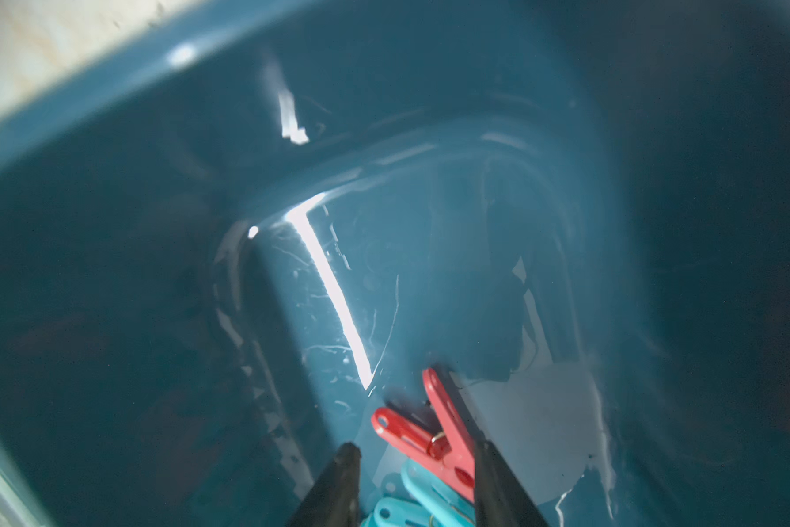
The red clothespin at (x=448, y=437) on the left side of the tool? (yes/no) No.
How far must the jaws travel forward to reach the level of the red clothespin at (x=448, y=437) (centimetres)? 1.4 centimeters.
